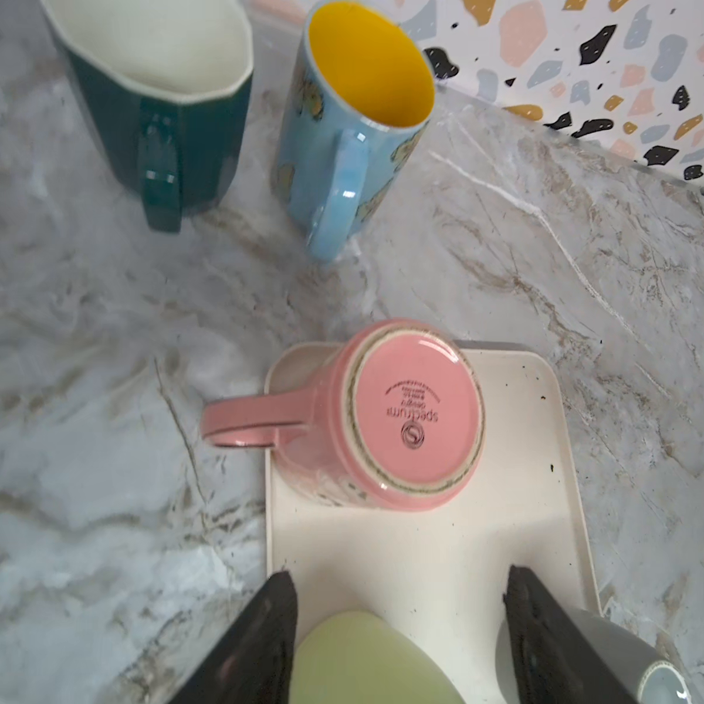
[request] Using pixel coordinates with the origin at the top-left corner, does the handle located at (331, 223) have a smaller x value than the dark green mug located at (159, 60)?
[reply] no
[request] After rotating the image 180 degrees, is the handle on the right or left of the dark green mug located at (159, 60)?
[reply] left
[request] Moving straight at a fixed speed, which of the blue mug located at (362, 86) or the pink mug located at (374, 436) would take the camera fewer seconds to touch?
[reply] the pink mug
